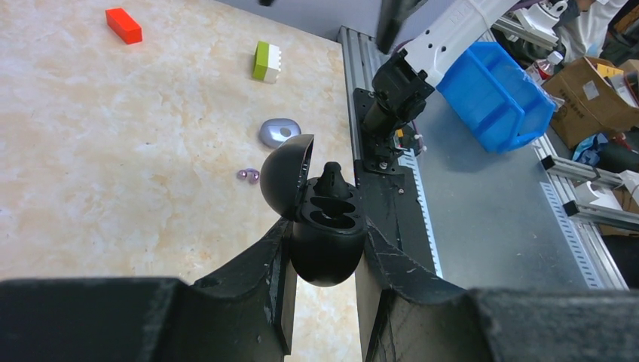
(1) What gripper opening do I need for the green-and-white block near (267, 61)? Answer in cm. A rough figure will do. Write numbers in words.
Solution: Four centimetres
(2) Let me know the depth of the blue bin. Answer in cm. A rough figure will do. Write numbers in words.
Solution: Sixty-six centimetres
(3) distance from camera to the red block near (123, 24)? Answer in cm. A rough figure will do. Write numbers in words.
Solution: Forty-eight centimetres
